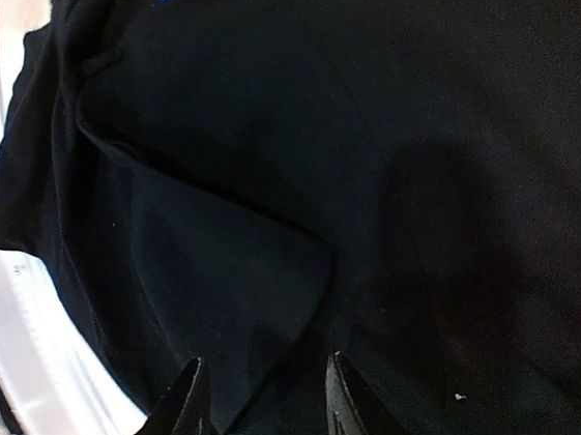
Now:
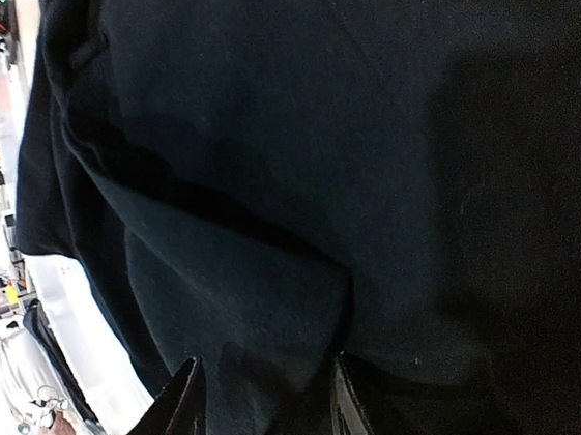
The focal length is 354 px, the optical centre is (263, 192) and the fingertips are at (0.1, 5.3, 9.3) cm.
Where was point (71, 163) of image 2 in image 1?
[71, 158]
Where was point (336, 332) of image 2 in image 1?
[321, 297]
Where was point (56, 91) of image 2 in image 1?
[65, 91]
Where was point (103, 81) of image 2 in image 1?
[112, 91]
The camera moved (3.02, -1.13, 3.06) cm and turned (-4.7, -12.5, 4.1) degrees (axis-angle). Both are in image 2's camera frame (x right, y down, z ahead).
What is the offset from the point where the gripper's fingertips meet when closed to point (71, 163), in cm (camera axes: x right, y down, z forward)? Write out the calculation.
In image 1: (71, 158)
Lens distortion: large, but it mostly cancels out here
Corrected for the turn = (71, 158) rotated by (4.7, 12.5, -4.1) degrees = (158, 143)
Shift in x = 158 - 71 = 87 px
Pixels from centre = 158 - 263 = -105 px
Depth = (focal length × move right - pixels from centre × move ahead) / shift = (354 × 3.02 - (-105) × 3.06) / 87 = (1069.08 - (-321.3)) / 87 = 1390.38 / 87 = 16.0 cm
Right of the camera ≈ -9.7 cm
Down from the camera ≈ -1.5 cm
Offset = (right, down, depth) - fingertips = (-9.7, -1.5, 16.0) - (0.1, 5.3, 9.3) = (-9.8, -6.8, 6.7) cm
Is that point where the fingertips would close? no
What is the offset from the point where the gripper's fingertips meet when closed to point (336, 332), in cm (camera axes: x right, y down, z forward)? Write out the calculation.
In image 1: (321, 297)
Lens distortion: small
Corrected for the turn = (321, 297) rotated by (4.7, 12.5, -4.1) degrees = (409, 264)
Shift in x = 409 - 336 = 73 px
Pixels from centre = 409 - 263 = 146 px
Depth = (focal length × move right - pixels from centre × move ahead) / shift = (354 × 3.02 - 146 × 3.06) / 73 = (1069.08 - 446.76) / 73 = 622.32 / 73 = 8.5 cm
Right of the camera ≈ 1.9 cm
Down from the camera ≈ 3.6 cm
Offset = (right, down, depth) - fingertips = (1.9, 3.6, 8.5) - (0.1, 5.3, 9.3) = (1.8, -1.7, -0.8) cm
Is that point where the fingertips would close? maybe
